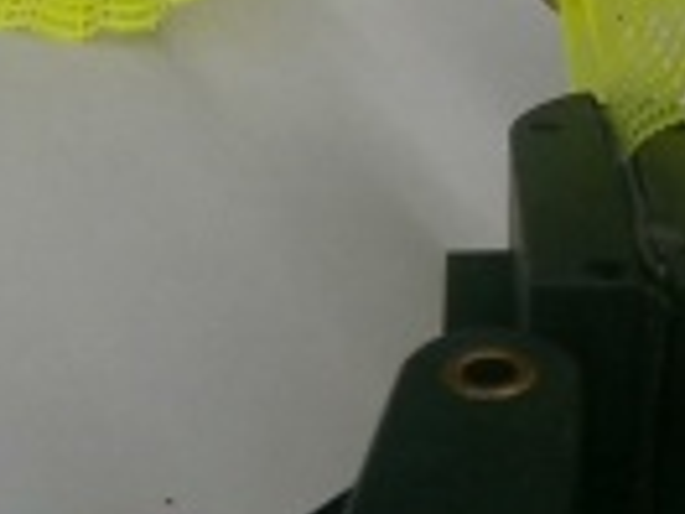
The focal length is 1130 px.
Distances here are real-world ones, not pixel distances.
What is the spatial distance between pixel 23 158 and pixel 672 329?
126mm

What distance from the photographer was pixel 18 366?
0.530ft

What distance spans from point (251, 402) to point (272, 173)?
39 millimetres

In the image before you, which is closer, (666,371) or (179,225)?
(666,371)

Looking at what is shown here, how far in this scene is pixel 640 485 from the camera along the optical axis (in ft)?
0.26

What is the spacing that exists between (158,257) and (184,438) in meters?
0.03

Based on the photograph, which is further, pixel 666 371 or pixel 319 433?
pixel 319 433

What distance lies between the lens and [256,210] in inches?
7.07

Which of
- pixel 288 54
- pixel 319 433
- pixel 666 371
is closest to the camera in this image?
pixel 666 371

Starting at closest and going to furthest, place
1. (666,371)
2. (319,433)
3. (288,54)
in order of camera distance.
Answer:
(666,371) < (319,433) < (288,54)

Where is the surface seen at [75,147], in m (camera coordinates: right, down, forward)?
(-0.041, -0.017, 0.182)

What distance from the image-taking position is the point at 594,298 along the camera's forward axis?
0.252 feet

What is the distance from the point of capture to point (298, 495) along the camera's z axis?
157 mm

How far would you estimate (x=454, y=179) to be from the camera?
0.19m

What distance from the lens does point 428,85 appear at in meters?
0.20

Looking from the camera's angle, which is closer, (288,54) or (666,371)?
(666,371)

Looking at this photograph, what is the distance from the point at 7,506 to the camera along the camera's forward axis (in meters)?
0.15

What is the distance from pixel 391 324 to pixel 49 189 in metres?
0.06

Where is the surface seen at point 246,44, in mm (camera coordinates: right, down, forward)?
(-16, -37, 198)

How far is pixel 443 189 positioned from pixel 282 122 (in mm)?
29

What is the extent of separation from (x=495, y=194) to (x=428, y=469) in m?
0.13

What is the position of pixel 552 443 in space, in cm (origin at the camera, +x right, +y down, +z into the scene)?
(1.2, 1.1, 6.5)

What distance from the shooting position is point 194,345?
6.55 inches
